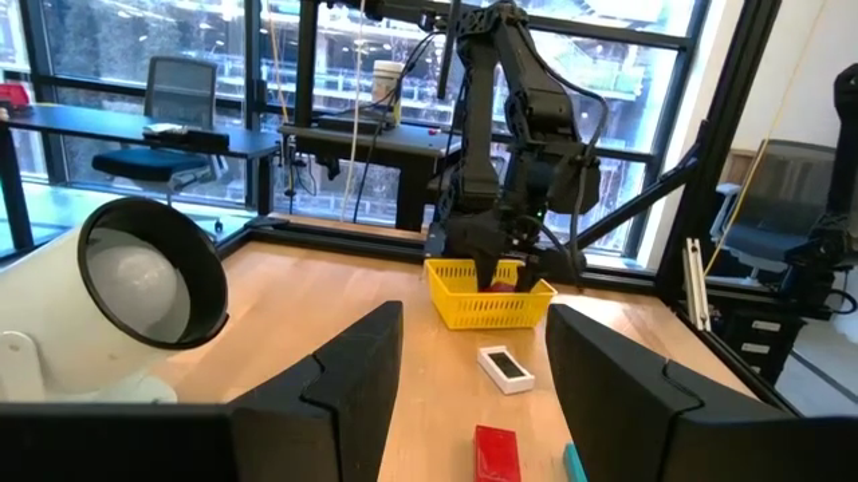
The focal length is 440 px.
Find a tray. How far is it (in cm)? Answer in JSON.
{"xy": [487, 307], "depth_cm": 53.2}
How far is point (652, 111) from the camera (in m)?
3.36
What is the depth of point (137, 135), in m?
1.90
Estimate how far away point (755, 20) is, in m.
0.60
